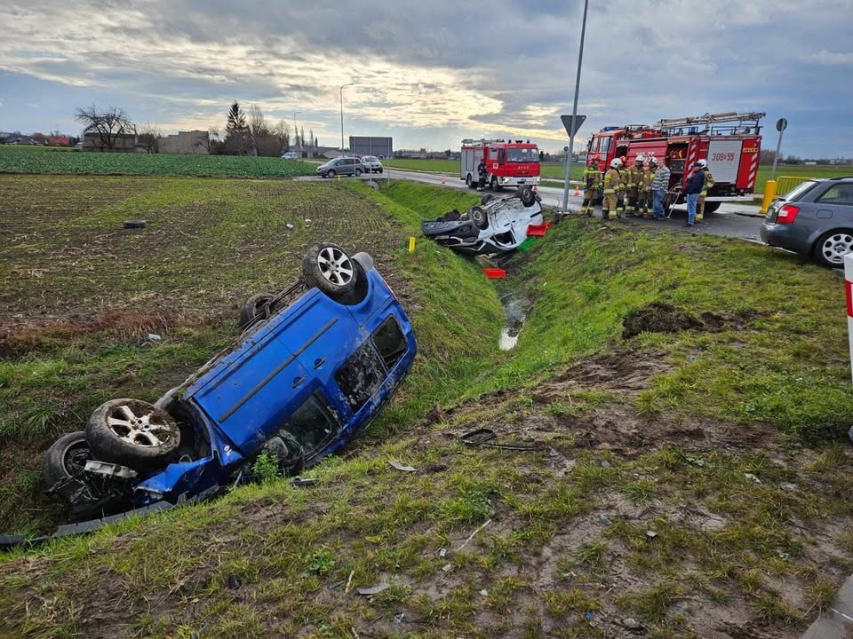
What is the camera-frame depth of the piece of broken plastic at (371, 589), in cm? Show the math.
Opposite edges: (356, 592), (390, 585)
Actual size across the line of sight ≈ 17.8 cm
Apparent size = √((390 - 356)² + (592 - 585)²) = 35 px
Focal length ≈ 510 px
Distance from the camera = focal length · actual size / apparent size = 510 · 17.8 / 35 = 259.4 cm
